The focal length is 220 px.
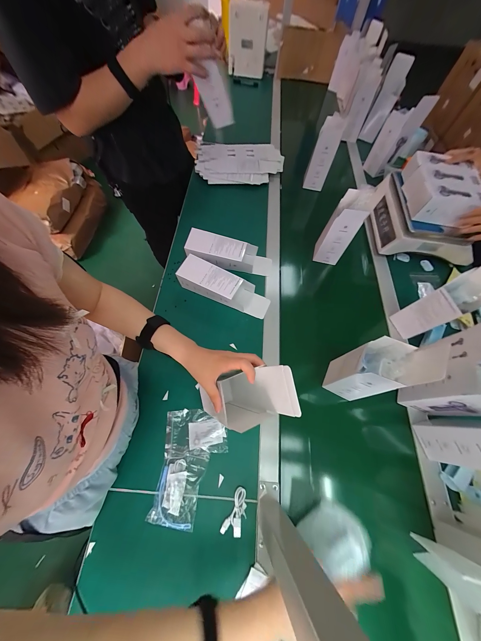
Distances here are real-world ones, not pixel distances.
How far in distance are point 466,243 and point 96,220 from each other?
2.187m

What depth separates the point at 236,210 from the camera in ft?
2.619

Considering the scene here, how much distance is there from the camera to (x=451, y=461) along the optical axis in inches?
16.34

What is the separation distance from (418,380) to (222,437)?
0.369m

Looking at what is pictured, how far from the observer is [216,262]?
61.2cm

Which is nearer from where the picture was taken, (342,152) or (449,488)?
(449,488)

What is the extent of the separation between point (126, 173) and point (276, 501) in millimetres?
950

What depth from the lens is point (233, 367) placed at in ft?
1.069

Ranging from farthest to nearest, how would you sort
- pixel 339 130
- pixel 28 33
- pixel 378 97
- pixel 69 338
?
pixel 378 97 > pixel 339 130 > pixel 28 33 > pixel 69 338

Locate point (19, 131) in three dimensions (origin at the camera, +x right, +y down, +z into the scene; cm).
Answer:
(-142.2, -121.6, 140.2)

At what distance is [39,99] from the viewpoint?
1.621 ft

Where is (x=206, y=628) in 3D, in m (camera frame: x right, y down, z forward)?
(-0.040, 0.365, 0.258)

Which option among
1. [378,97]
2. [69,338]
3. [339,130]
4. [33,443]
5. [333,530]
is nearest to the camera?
[33,443]

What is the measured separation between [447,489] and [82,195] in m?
2.214

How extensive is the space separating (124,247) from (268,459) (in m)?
1.977

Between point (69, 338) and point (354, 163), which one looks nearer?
point (69, 338)

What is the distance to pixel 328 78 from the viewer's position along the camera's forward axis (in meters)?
1.125

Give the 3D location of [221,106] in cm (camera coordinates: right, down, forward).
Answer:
(-5.2, -59.0, 60.0)

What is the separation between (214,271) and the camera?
0.562 m

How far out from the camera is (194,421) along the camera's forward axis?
47.7cm

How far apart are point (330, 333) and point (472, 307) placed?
631 mm

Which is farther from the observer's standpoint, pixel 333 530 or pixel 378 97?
pixel 378 97

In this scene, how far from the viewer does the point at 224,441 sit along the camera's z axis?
18.10 inches
